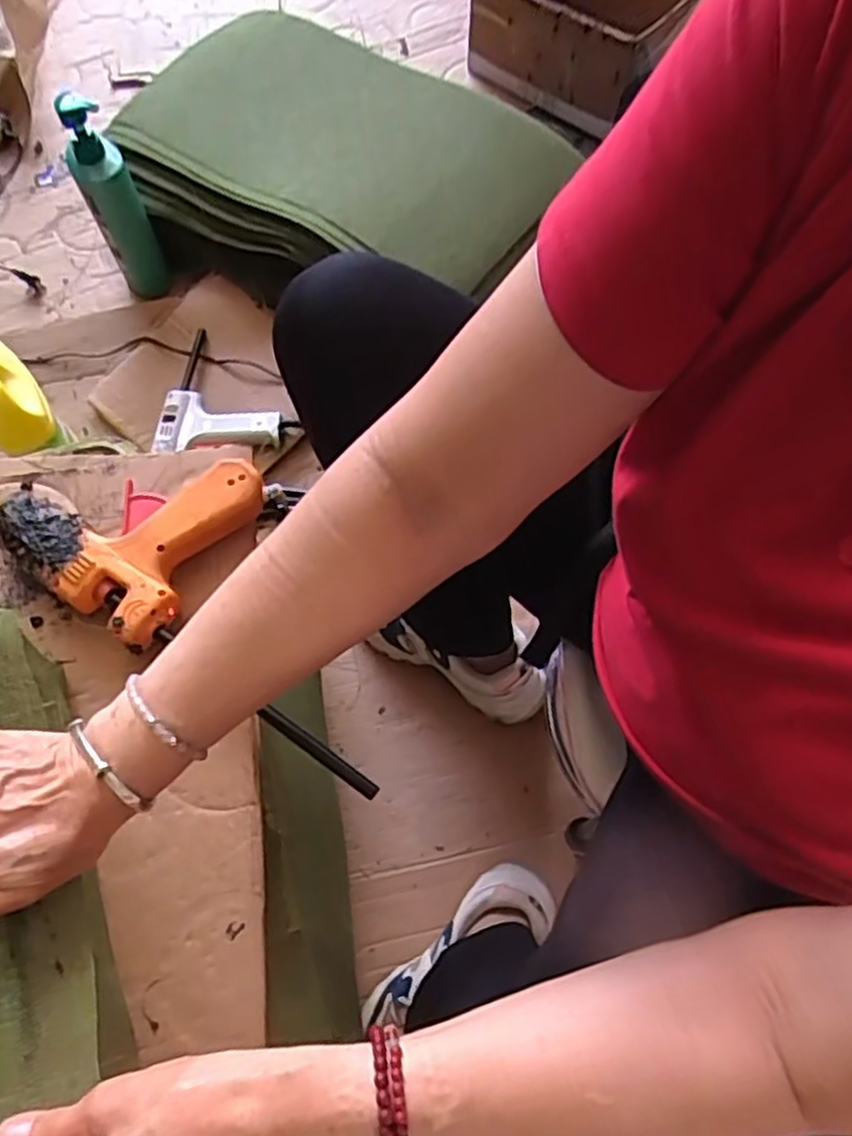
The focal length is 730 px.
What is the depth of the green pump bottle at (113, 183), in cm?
94.5
